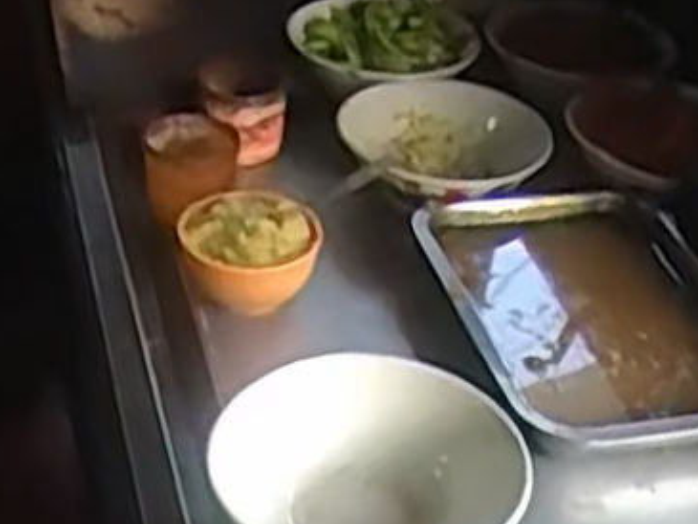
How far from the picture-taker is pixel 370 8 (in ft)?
3.38

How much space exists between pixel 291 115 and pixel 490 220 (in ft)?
0.61

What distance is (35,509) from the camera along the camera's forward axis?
1.79 meters

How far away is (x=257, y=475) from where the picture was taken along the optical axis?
25.06 inches

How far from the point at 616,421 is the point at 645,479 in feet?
0.14

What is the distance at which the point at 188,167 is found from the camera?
872 millimetres

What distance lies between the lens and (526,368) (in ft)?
2.42

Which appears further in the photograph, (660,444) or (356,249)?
(356,249)

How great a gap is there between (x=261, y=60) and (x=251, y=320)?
262 millimetres

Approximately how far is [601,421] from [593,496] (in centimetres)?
4.1

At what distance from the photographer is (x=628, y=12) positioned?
102.8 cm

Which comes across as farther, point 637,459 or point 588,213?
point 588,213

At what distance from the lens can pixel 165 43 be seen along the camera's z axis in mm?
1057

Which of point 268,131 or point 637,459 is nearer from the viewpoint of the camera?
point 637,459

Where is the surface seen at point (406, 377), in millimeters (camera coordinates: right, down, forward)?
(31, 62, 678)

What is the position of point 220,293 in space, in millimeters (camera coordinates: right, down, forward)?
(-79, 20, 791)

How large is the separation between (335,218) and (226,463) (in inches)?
13.58

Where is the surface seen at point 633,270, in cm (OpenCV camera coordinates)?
(18.9, 0.6, 84.4)

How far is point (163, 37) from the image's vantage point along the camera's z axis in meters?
1.06

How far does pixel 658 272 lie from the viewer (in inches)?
33.07

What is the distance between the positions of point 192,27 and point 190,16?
1.3cm
